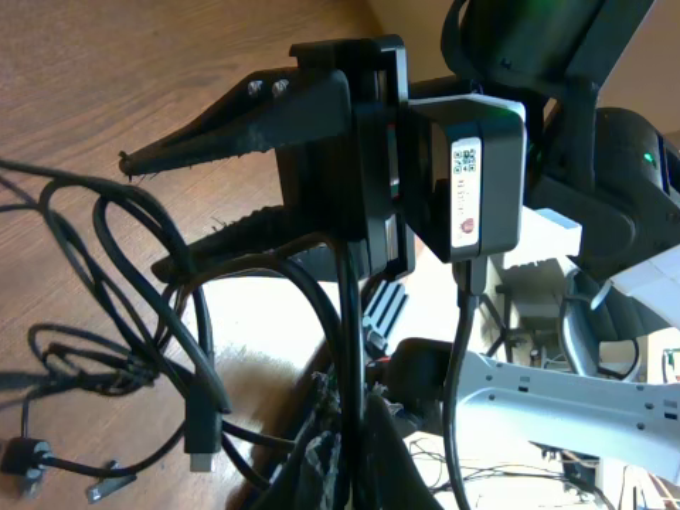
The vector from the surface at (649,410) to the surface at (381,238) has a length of 29.1 cm.
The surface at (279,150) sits 21.3 cm from the camera.
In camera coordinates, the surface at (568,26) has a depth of 18.0 cm.
